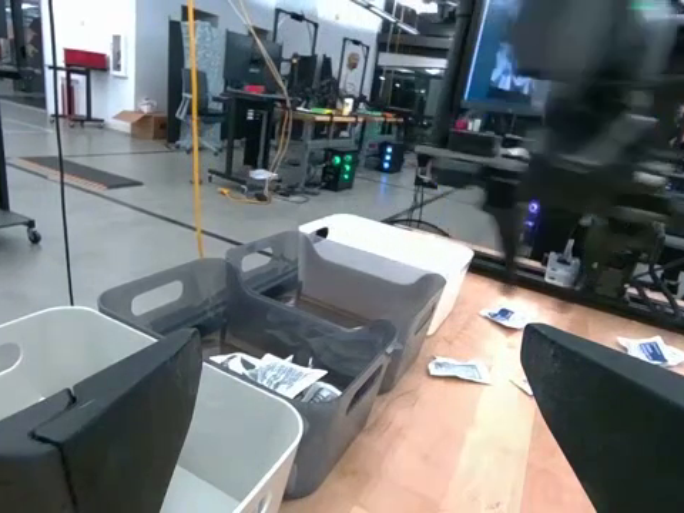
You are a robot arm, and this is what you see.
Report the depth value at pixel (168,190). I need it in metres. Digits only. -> 3.61
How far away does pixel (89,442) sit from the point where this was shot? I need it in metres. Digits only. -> 0.06
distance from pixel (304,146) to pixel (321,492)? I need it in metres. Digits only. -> 3.96
